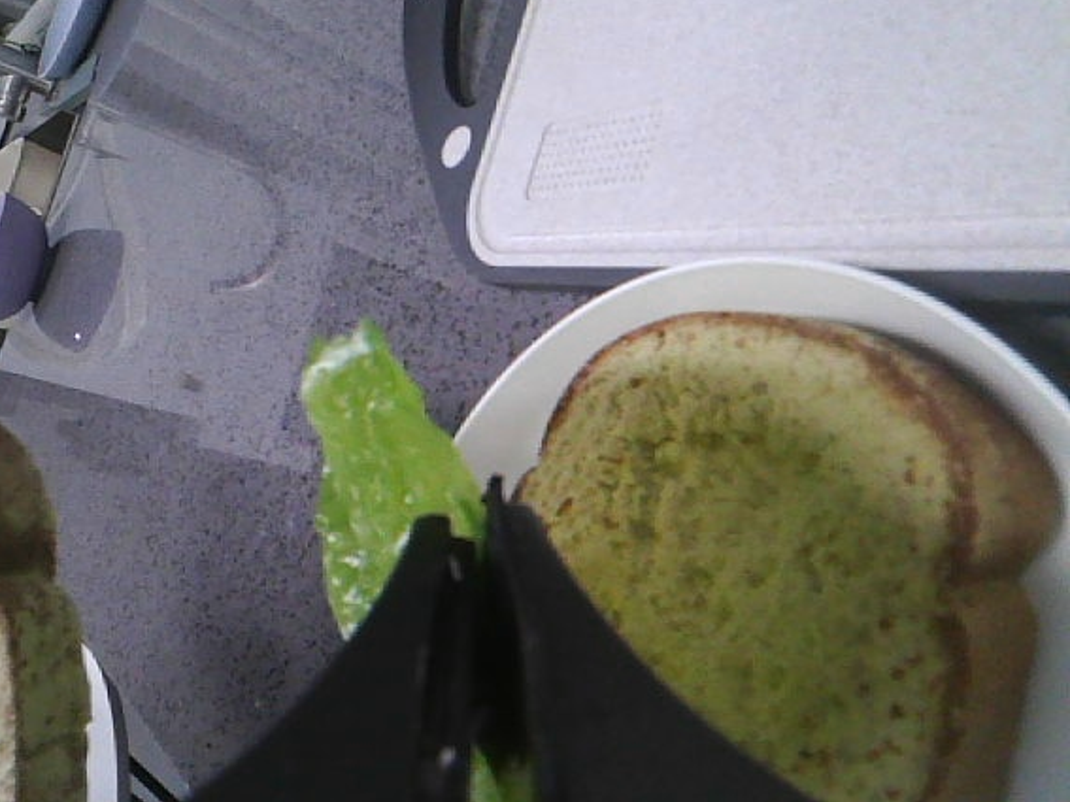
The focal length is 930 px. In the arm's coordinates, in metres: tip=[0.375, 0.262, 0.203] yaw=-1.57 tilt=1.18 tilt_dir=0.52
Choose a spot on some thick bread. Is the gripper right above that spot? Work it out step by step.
Thick bread: at (802, 519)
Going straight down, the gripper lands at: (779, 654)
Offset right in the picture: about 0.010 m
Offset up in the picture: about 0.019 m
Picture right, in the arm's axes = (cos(yaw), sin(yaw)) = (cos(-1.57), sin(-1.57)) = (0.001, -1.000)
Picture up, in the arm's axes = (-sin(yaw), cos(yaw)) = (1.000, 0.001)
Move = offset right * picture right + offset up * picture up = 0.010 * (0.001, -1.000) + 0.019 * (1.000, 0.001) = (0.019, -0.010) m
New position = tip + move = (0.375, 0.262) + (0.019, -0.010) = (0.394, 0.252) m
Length of the move = sqrt(0.019^2 + (-0.010)^2) = 0.021 m
Lined up (within 0.02 m)? 0.021 >= 0.02, so no
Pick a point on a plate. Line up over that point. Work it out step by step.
Plate: at (501, 431)
Going straight down, the gripper lands at: (779, 654)
Offset right in the picture: about -0.076 m
Offset up in the picture: about 0.072 m
Picture right, in the arm's axes = (cos(yaw), sin(yaw)) = (cos(-1.57), sin(-1.57)) = (0.001, -1.000)
Picture up, in the arm's axes = (-sin(yaw), cos(yaw)) = (1.000, 0.001)
Move = offset right * picture right + offset up * picture up = -0.076 * (0.001, -1.000) + 0.072 * (1.000, 0.001) = (0.072, 0.076) m
New position = tip + move = (0.375, 0.262) + (0.072, 0.076) = (0.447, 0.338) m
Length of the move = sqrt(0.072^2 + 0.076^2) = 0.105 m
Lined up to begin with (within 0.02 m)? 0.105 >= 0.02, so no
